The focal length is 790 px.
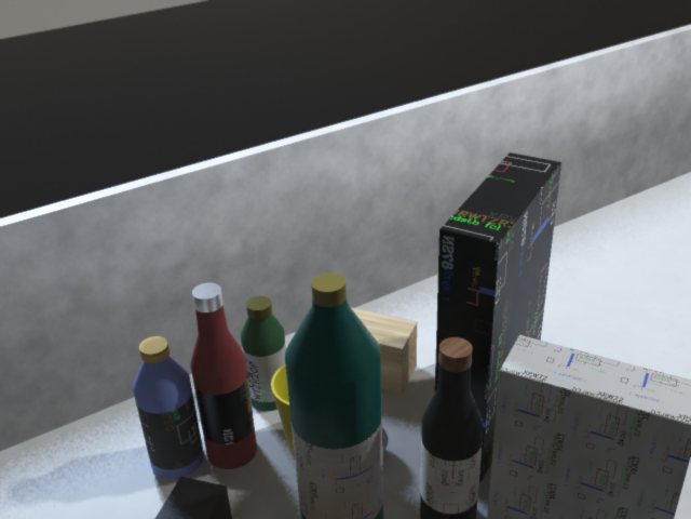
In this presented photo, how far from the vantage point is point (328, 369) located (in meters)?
0.689

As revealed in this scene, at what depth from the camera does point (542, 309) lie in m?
0.956

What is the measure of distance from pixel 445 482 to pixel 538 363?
15.5 centimetres

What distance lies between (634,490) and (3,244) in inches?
32.10

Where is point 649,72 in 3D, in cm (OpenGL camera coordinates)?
(61.9, 37.9, -161.5)

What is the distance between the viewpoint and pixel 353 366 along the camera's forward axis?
693 mm

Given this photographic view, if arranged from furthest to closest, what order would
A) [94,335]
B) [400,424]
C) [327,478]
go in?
[94,335], [400,424], [327,478]

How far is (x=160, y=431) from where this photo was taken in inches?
34.36

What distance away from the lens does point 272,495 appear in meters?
0.886

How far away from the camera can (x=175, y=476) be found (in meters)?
0.910

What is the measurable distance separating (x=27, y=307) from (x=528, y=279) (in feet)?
2.253

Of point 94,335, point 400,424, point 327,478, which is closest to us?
point 327,478

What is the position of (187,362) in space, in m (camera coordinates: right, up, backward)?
(-0.259, -0.169, -1.298)

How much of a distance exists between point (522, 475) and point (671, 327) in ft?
1.480

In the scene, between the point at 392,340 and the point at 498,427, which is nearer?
the point at 498,427

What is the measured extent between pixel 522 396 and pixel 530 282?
0.566 ft

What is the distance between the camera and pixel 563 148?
1573mm

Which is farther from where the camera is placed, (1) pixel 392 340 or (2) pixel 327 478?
(1) pixel 392 340

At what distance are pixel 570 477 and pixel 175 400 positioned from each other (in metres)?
0.415

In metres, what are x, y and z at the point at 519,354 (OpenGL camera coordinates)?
(0.165, -0.089, -0.749)

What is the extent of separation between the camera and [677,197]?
1432 mm

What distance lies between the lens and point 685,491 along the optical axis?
870 millimetres
